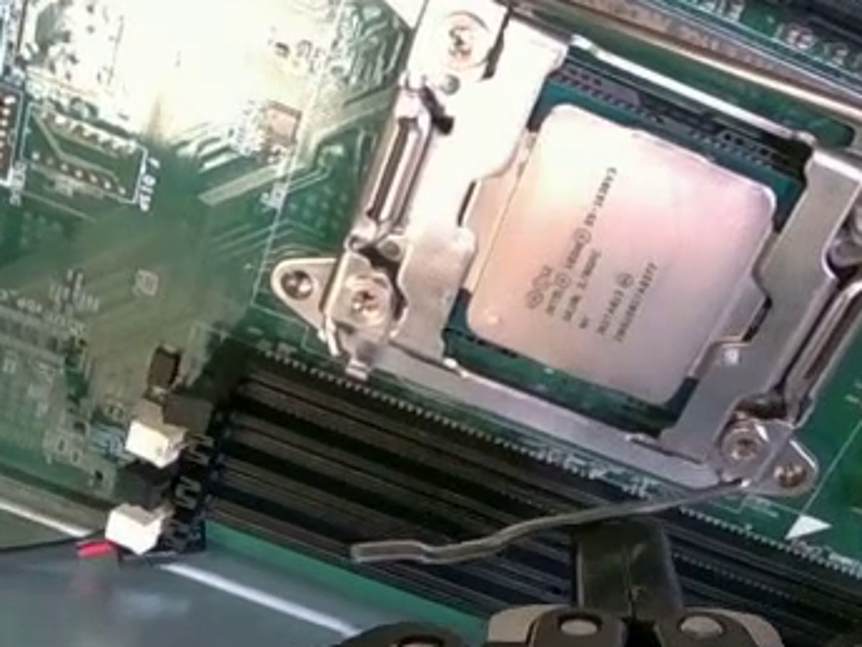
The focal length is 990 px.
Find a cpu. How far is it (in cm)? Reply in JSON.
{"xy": [620, 257], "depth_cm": 15.4}
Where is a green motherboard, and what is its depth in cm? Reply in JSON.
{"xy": [141, 36], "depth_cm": 15.3}
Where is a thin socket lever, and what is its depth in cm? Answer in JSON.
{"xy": [494, 540], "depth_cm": 18.3}
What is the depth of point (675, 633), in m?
0.11
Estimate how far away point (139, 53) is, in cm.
15.4
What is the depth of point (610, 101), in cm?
14.8
